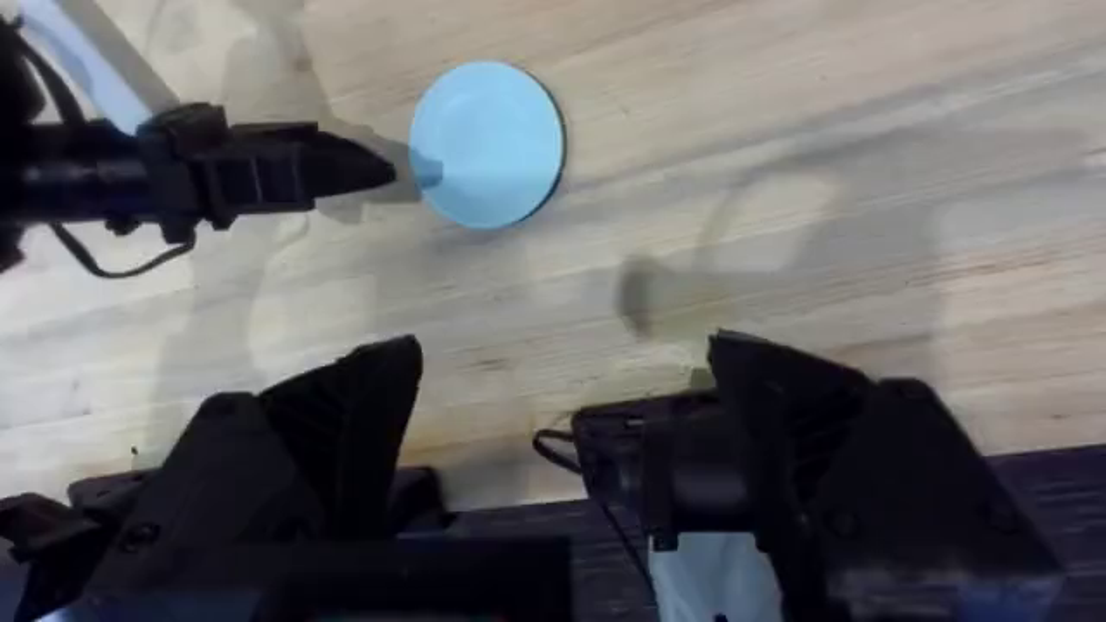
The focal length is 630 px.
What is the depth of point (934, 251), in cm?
38.8
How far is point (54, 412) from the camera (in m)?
0.592
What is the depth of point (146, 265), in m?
0.496
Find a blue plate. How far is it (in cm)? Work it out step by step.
Location: (488, 142)
Endpoints: (487, 63), (487, 228)
Span in pixels = 228 - 63 = 165 px
True span: about 11.4 cm
Depth = focal length * true span / span in pixels = 630 * 11.4 / 165 = 43.5 cm
